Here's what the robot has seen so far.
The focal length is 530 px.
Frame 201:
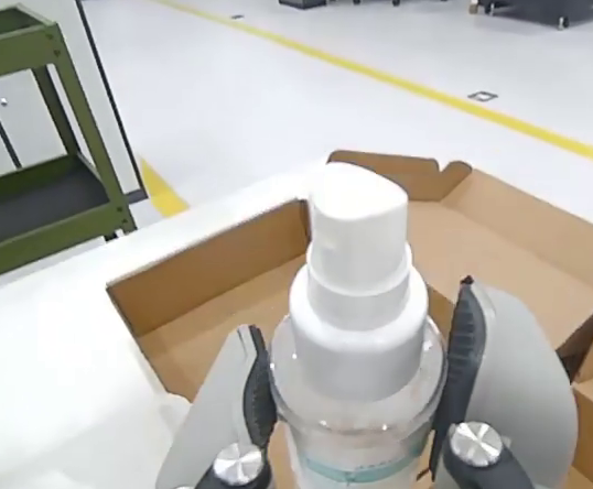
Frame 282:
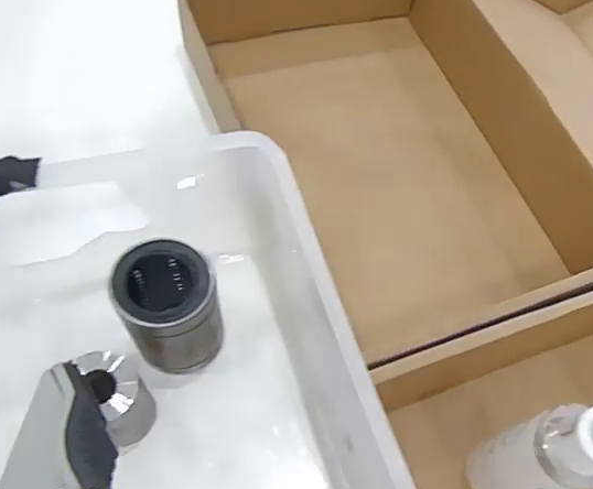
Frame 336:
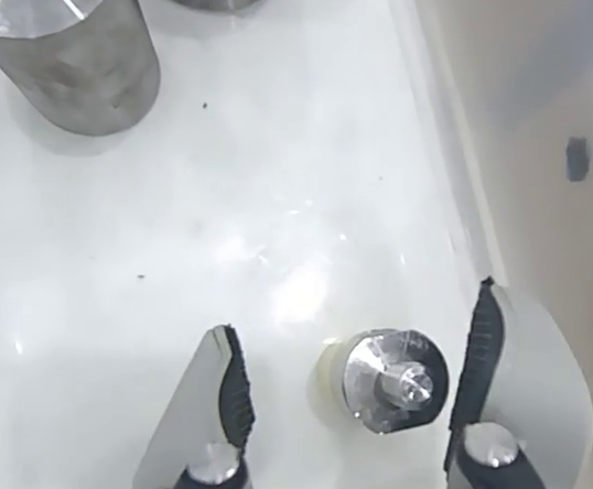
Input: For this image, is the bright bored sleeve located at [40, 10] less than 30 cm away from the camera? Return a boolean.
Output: True
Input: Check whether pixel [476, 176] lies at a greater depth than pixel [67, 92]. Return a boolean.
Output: True
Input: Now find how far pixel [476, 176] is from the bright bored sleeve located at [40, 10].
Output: Approximately 12 cm.
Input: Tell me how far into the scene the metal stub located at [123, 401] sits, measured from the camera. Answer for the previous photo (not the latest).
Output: Approximately 26 cm.
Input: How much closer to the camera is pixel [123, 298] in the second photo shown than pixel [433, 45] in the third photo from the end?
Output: 277 cm.
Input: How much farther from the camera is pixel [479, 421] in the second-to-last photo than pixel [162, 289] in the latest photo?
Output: 15 cm.
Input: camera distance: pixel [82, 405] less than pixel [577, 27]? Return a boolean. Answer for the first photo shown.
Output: True
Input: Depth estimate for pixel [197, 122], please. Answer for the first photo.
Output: Approximately 257 cm.
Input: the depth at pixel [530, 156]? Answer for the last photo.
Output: Approximately 13 cm.
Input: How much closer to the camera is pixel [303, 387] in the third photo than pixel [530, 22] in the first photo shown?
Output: 305 cm.
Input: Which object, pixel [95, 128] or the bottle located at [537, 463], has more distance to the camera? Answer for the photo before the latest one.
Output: Pixel [95, 128].
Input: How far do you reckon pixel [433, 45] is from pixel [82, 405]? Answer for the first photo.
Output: Approximately 301 cm.
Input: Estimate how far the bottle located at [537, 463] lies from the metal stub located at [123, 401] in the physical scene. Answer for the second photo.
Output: Approximately 20 cm.
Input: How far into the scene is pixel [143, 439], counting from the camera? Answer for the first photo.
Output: Approximately 43 cm.
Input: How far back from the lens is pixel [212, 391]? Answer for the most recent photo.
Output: Approximately 10 cm.
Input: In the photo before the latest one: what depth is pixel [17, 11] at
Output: Approximately 48 cm.
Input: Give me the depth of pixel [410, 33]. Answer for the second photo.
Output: Approximately 49 cm.
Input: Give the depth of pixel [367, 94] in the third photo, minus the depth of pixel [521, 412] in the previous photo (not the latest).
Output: -14 cm.
